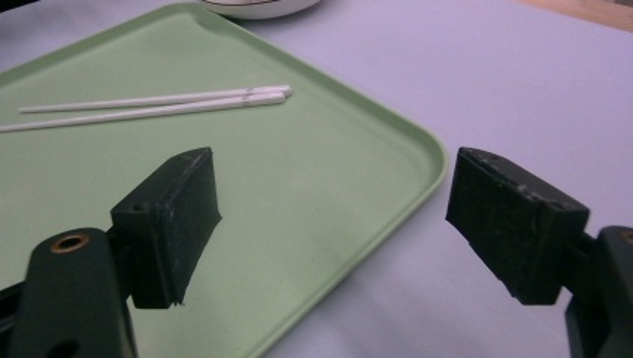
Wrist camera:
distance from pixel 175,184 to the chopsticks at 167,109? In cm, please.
20.7 cm
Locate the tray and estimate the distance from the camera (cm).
299,179, 20.8 cm
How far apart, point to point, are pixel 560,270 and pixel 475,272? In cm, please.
9.1 cm
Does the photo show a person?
no
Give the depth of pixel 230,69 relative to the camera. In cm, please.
29.5 cm
